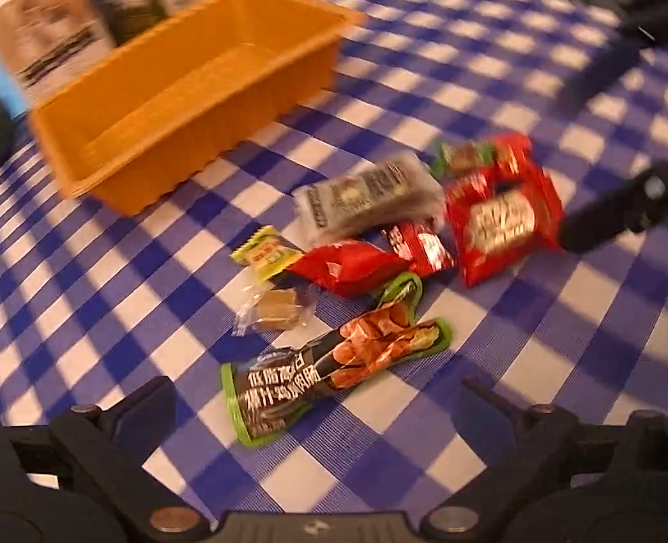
- line length the small yellow candy near (267, 253) to the long green-edged packet near (334, 361): 3.7 inches
- depth at the small yellow candy near (267, 253): 11.2 inches
- distance camera to the long green-edged packet near (334, 361): 8.6 inches
- nearer to lens (the spot at pixel (492, 346) / the spot at pixel (179, 246)): the spot at pixel (492, 346)
- the spot at pixel (598, 128) camera distance: 11.9 inches
- closest between the spot at pixel (350, 122) and the spot at pixel (287, 408): the spot at pixel (287, 408)
- the spot at pixel (27, 252) camera distance: 14.4 inches
- the spot at pixel (172, 332) depth: 11.1 inches
